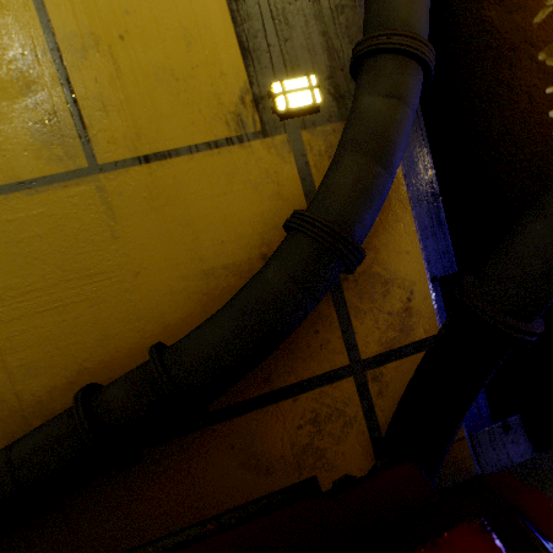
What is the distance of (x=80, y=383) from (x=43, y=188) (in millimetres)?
740

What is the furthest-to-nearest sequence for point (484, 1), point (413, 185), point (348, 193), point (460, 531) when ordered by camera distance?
point (413, 185) → point (484, 1) → point (348, 193) → point (460, 531)

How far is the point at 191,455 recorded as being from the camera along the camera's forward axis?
163 cm

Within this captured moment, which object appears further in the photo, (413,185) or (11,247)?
(413,185)

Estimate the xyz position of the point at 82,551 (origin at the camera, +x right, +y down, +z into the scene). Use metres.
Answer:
(-0.76, 1.09, 1.59)

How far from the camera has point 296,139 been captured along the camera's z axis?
5.43ft

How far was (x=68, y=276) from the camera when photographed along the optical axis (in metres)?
1.57

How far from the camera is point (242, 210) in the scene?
5.37 ft

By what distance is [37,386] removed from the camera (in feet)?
5.14

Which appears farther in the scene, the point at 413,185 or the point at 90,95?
the point at 413,185

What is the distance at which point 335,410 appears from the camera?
5.57 feet

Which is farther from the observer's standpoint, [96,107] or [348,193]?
[96,107]

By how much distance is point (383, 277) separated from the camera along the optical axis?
5.62 ft

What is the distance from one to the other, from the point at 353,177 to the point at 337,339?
27.4 inches

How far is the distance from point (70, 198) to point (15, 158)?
0.71 ft

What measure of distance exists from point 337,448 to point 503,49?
5.95ft

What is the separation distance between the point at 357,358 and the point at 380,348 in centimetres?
12

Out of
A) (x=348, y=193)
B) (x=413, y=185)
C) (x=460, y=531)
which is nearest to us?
(x=460, y=531)

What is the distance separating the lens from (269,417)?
1667mm

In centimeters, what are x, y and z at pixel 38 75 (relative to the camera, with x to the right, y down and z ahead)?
(-84, -72, 155)

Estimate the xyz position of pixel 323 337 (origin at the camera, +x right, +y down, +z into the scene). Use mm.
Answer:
(210, 269, 1686)

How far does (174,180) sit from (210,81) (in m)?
0.41

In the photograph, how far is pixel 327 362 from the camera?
5.55ft
